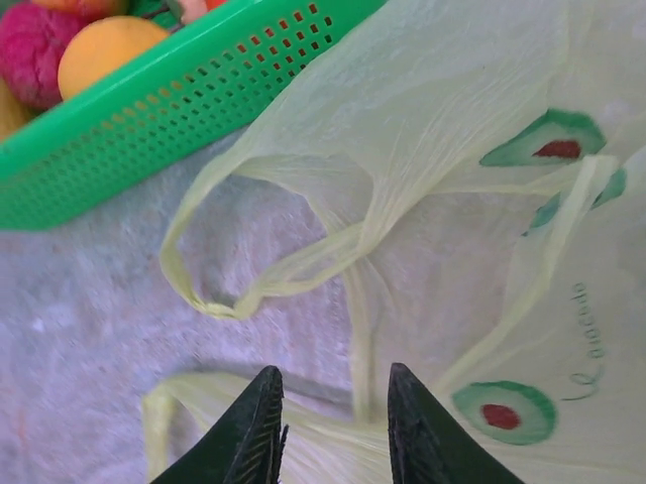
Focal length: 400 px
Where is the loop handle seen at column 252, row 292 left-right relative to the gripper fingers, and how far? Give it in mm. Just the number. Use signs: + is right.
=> -46
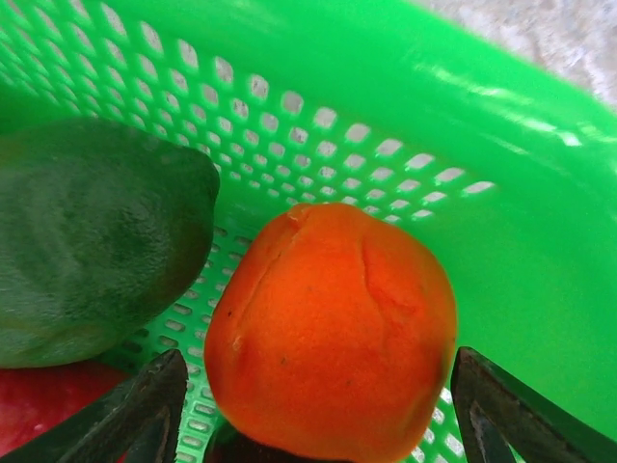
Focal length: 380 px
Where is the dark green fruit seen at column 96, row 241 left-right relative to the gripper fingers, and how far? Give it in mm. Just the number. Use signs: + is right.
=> -51
